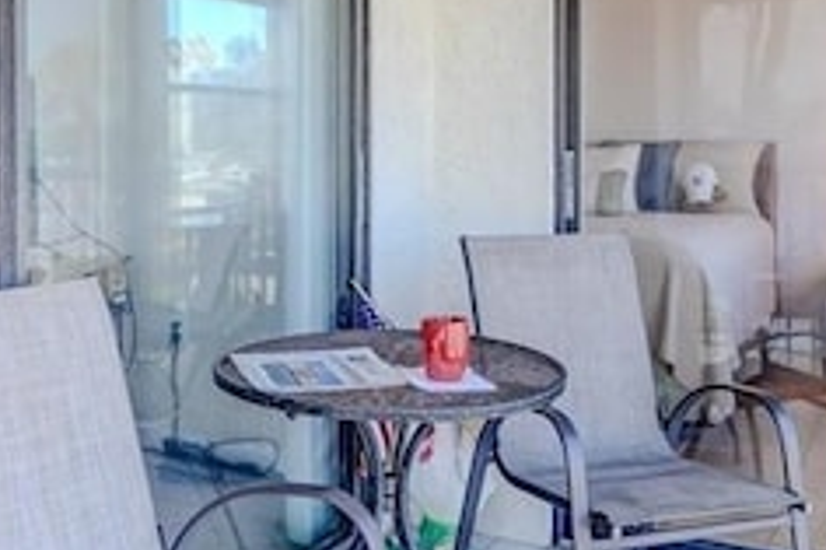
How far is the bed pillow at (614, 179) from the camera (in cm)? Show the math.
Edge pixels: (610, 143), (610, 216)
Real size ≈ 21.3 cm
Size in the image = 216 - 143 = 73 px
Focal length ≈ 1070 px
Depth = focal length · real size / size in the image = 1070 · 21.3 / 73 = 312.2 cm
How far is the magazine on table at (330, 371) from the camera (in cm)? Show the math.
Edge pixels: (239, 376), (401, 368)
Real size ≈ 32.0 cm
Size in the image = √((401 - 239)² + (376 - 368)²) = 162 px
Depth = focal length · real size / size in the image = 1070 · 32.0 / 162 = 211.4 cm
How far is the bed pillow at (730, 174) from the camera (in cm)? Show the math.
Edge pixels: (673, 176), (775, 176)
Real size ≈ 28.5 cm
Size in the image = 775 - 673 = 102 px
Depth = focal length · real size / size in the image = 1070 · 28.5 / 102 = 299.0 cm
